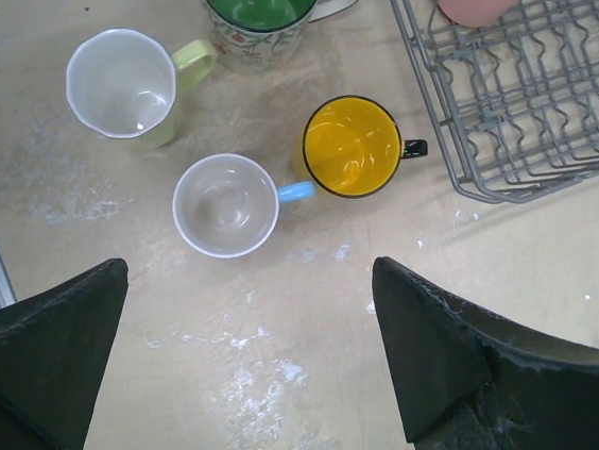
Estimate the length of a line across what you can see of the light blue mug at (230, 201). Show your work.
True size ≈ 8.3 cm
Edges: (187, 242), (264, 169)
Size in the image = sqrt((264 - 187)^2 + (242 - 169)^2) = 106 px
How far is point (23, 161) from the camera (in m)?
0.41
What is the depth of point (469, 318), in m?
0.09
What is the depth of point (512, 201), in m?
0.35
